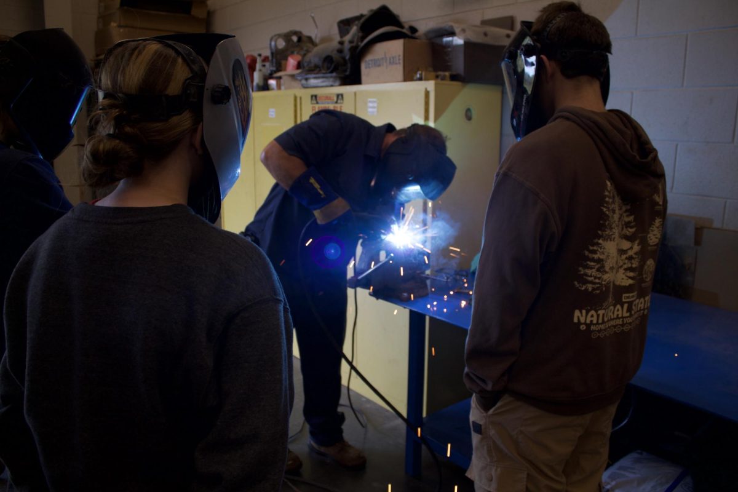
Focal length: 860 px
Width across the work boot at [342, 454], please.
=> 9 cm
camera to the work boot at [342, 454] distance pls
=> 319 cm
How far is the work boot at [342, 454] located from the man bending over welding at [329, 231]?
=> 87 cm
